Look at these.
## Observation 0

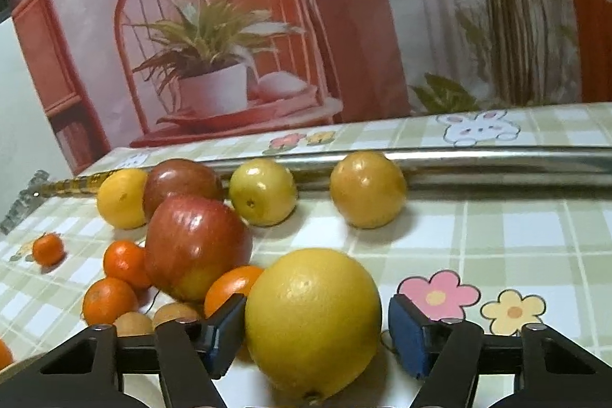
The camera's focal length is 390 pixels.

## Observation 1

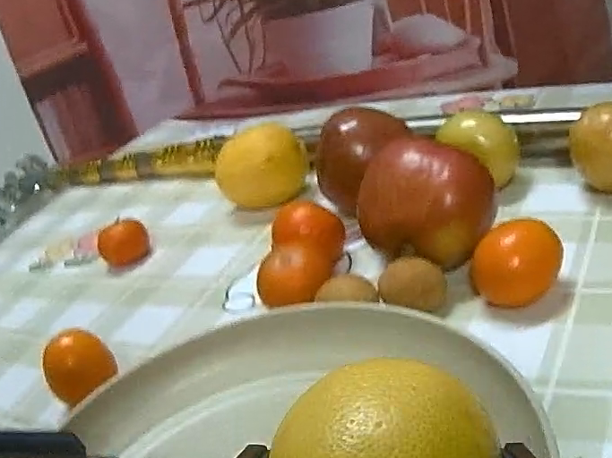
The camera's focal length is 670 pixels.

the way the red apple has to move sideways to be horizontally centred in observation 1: left.
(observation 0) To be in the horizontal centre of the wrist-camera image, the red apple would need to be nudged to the right.
